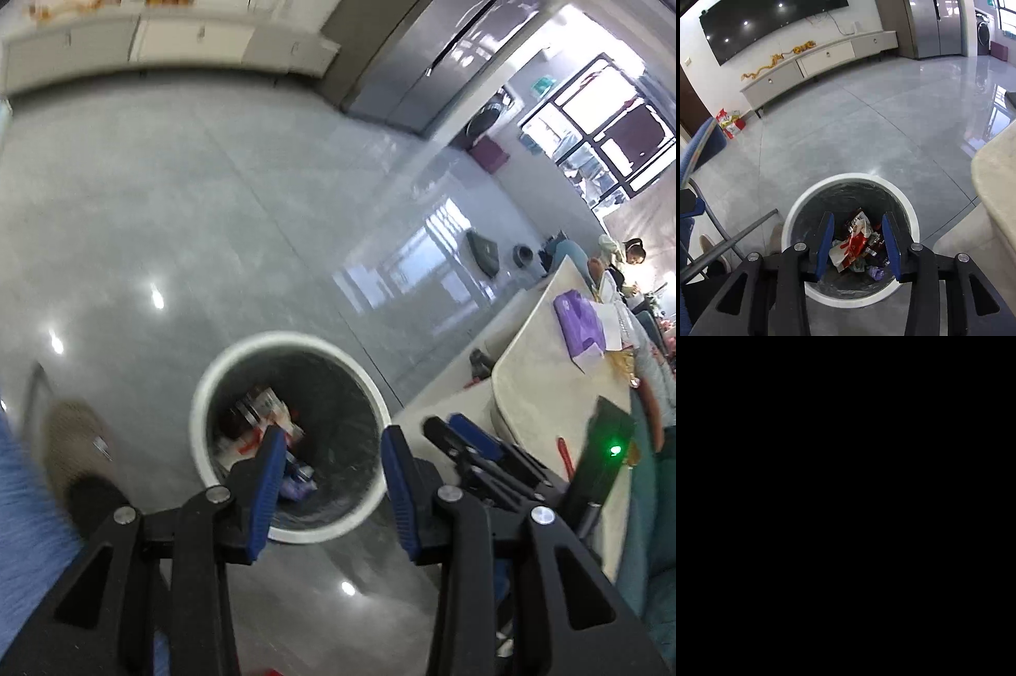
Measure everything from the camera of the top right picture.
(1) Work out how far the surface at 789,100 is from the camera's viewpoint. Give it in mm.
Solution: 1471
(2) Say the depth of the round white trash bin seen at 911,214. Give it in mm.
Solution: 226
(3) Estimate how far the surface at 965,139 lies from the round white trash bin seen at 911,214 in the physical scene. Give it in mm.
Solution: 606
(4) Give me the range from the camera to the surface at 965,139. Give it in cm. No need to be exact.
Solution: 58
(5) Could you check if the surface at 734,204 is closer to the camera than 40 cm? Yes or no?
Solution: No.
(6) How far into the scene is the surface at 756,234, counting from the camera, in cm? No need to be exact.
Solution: 61
